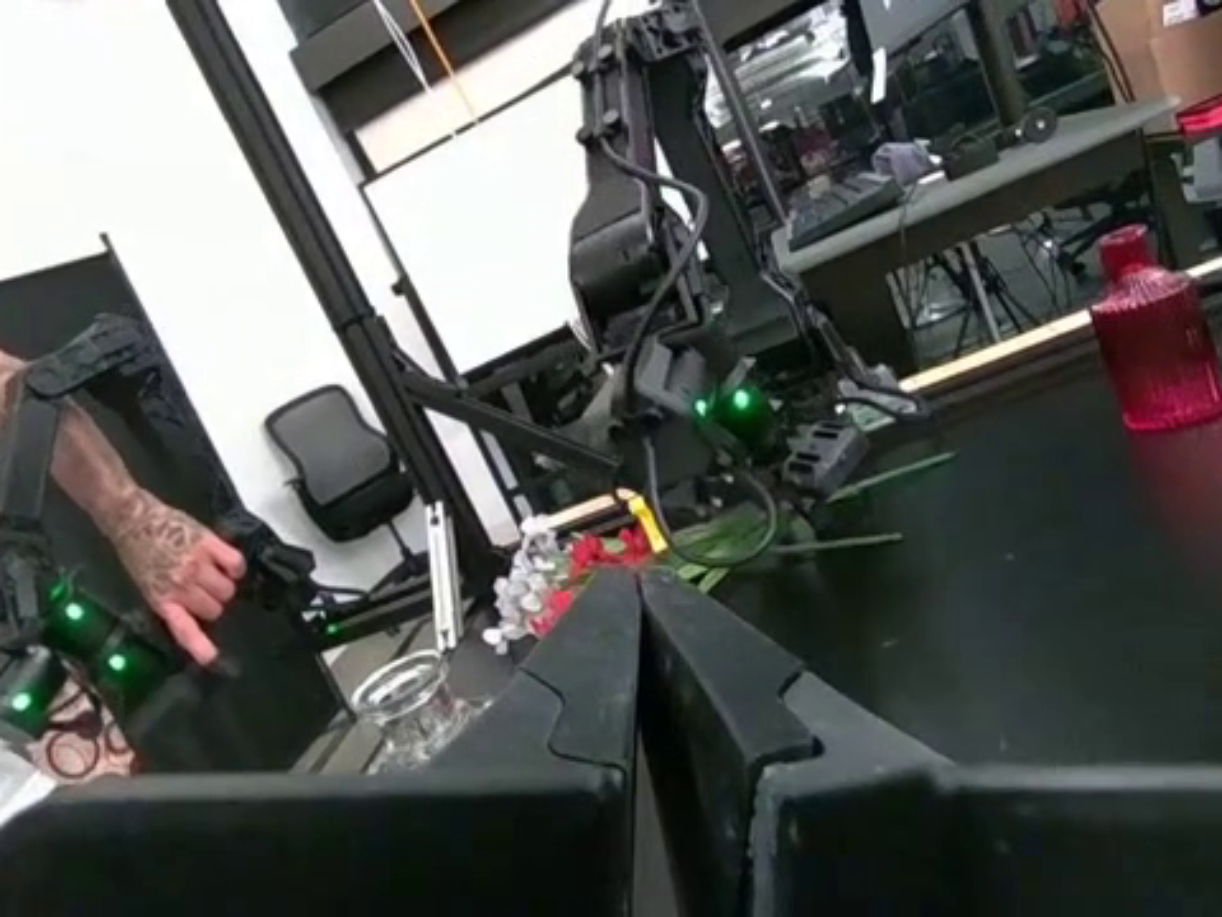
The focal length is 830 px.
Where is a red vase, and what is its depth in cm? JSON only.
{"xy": [1159, 355], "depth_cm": 50.6}
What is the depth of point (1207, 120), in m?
1.922
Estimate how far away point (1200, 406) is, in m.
0.512
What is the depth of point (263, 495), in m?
3.187
